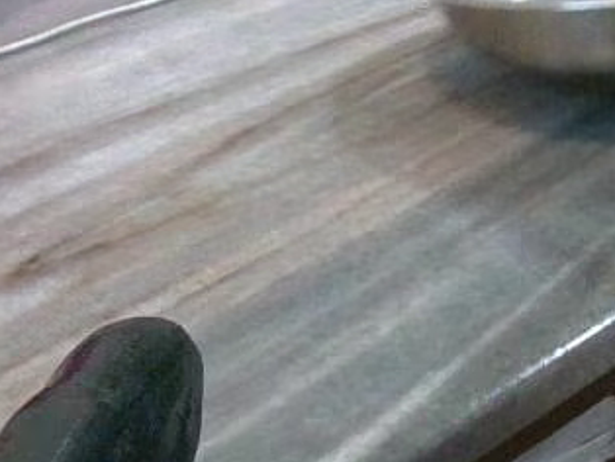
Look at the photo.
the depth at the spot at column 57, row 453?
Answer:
2.7 inches.
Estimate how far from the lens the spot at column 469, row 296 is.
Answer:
7.7 inches.
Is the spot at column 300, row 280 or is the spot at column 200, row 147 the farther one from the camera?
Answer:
The spot at column 200, row 147.
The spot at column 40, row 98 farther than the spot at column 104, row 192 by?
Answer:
2.8 inches.
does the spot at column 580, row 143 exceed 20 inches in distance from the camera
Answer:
No.
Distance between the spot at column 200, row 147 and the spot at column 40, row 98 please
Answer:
3.5 inches.
